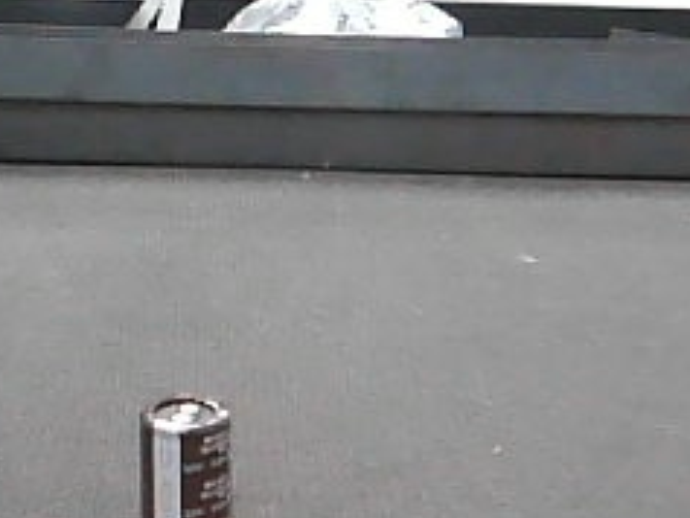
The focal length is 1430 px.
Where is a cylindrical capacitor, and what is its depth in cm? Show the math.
Position in the image: (187, 429)
Edge pixels: (141, 471), (228, 471)
Span in pixels = 228 - 141 = 87 px
Physical span ≈ 2.8 cm
Distance = focal length * physical span / span in pixels = 1430 * 2.8 / 87 = 46.0 cm
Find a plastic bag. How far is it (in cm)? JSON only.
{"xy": [330, 10], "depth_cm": 164.5}
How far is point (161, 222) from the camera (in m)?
0.80
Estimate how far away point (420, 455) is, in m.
0.54
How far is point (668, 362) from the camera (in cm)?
62.7
